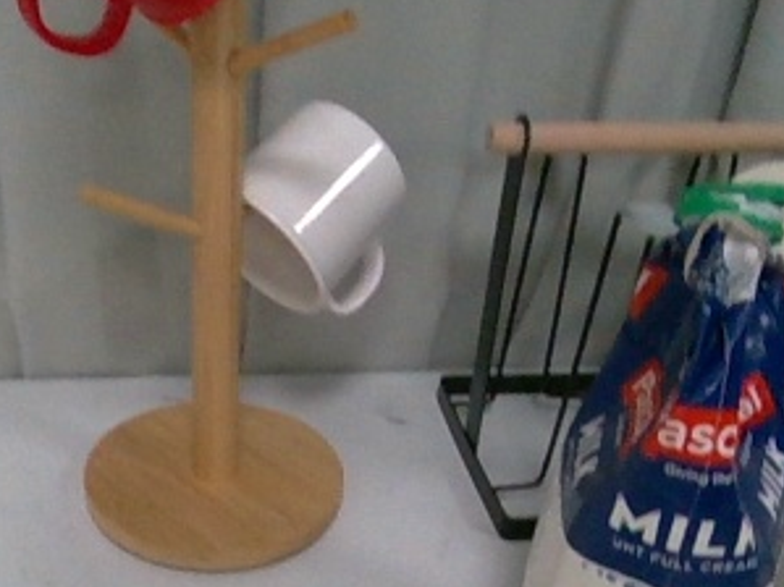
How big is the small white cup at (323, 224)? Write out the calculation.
True size ~ 9.0 cm
Opposite edges: (323, 103), (323, 310)
Size in pixels = 310 - 103 = 207 px
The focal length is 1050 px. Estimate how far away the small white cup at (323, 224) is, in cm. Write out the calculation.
Depth = focal length * true size / size in pixels = 1050 * 9.0 / 207 = 45.7 cm
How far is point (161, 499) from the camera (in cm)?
48.9
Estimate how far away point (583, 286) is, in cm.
56.4
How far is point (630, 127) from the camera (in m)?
0.449
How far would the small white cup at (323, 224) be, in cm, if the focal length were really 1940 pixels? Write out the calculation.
Depth = focal length * true size / size in pixels = 1940 * 9.0 / 207 = 84.3 cm
